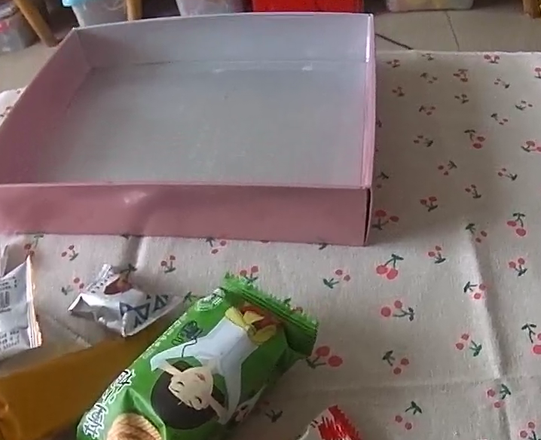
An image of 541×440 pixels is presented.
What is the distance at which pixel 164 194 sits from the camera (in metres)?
0.30

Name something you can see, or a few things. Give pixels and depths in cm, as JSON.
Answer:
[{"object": "empty pink box", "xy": [171, 209], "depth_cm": 31.3}, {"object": "brown packet", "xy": [52, 385], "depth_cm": 24.0}, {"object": "green chip bag", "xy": [194, 389], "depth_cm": 22.1}]

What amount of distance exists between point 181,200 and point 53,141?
17.2 cm

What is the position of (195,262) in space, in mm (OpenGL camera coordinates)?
(-43, -24, -321)

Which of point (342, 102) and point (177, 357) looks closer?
point (177, 357)

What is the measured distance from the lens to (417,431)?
238 mm

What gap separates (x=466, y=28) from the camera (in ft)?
3.55

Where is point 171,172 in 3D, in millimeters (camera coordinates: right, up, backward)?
(-66, 32, -372)

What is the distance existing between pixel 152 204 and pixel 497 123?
0.807ft

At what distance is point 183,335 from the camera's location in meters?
0.24

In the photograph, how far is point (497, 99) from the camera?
0.40m

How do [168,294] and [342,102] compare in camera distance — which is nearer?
[168,294]

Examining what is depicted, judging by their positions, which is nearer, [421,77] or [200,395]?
[200,395]

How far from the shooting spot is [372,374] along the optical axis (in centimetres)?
26.1

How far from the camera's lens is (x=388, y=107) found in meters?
0.40

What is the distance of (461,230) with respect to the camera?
31.5cm

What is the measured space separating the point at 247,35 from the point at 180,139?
11.0cm

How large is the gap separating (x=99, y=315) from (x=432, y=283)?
0.18 metres
